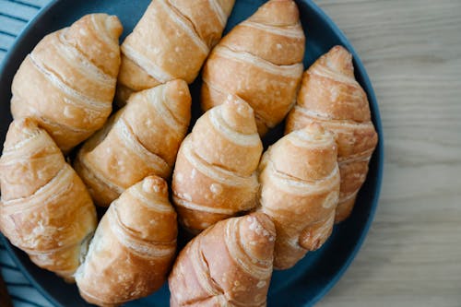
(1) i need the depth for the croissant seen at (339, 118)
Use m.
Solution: around 0.477 m
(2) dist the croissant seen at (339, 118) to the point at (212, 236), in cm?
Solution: around 11.6 cm
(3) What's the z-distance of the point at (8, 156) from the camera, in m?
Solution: around 0.455 m
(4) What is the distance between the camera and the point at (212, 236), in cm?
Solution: around 45.4 cm
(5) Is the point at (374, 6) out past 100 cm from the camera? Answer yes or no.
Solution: no
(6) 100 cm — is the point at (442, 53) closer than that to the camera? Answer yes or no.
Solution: yes
